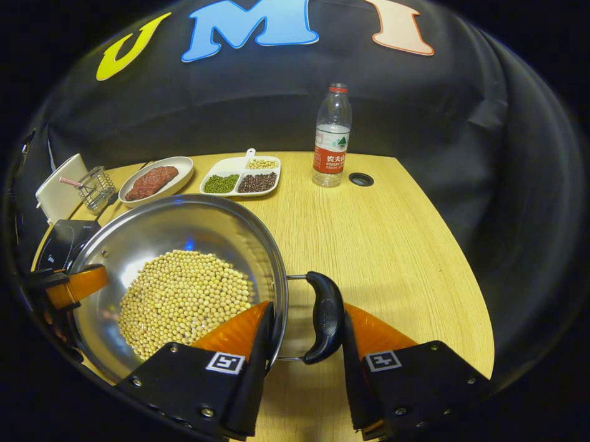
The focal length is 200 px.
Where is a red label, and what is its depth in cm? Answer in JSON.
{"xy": [328, 160], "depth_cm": 34.1}
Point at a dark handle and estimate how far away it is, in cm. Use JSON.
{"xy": [328, 307], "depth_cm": 11.1}
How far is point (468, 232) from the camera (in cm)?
50.0
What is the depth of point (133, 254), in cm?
18.7
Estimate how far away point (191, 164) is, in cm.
41.0
